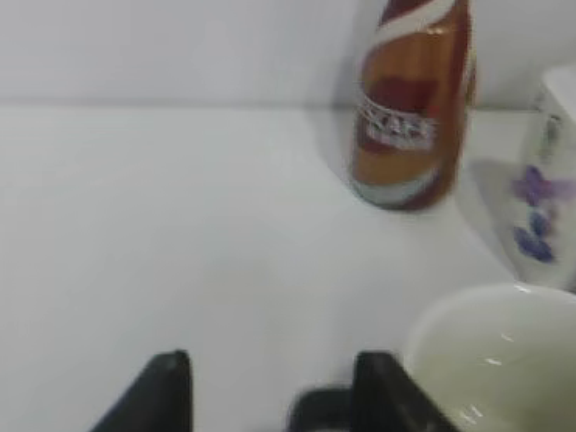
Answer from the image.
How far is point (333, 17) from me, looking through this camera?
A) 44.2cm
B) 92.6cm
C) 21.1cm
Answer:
A
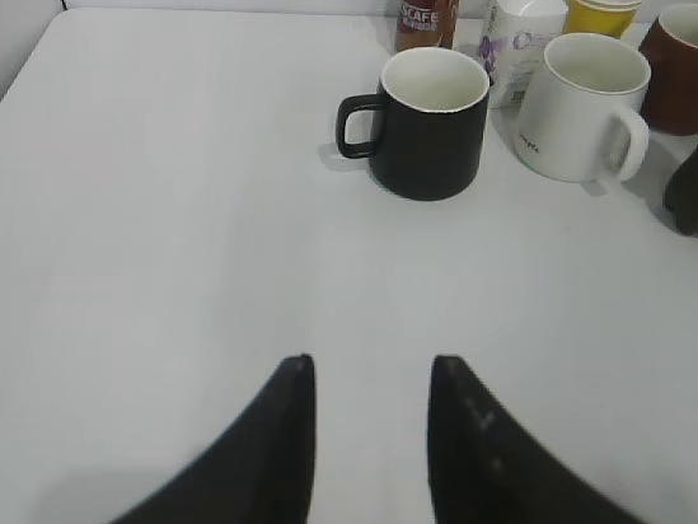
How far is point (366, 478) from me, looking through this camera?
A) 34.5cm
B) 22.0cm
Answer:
A
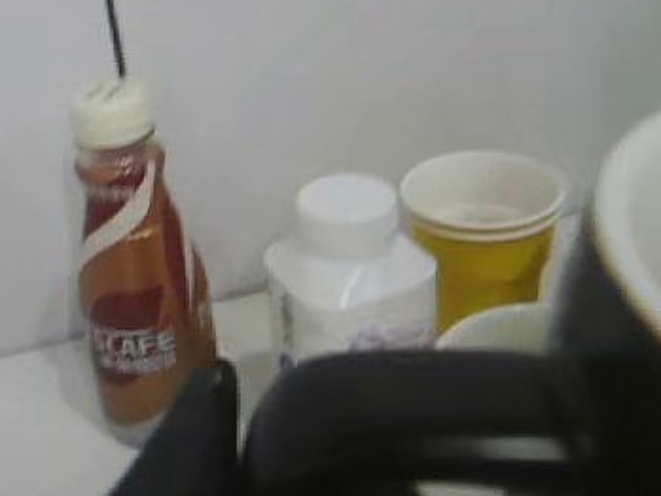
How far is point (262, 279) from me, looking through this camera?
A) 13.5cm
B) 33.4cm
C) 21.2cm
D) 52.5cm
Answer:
D
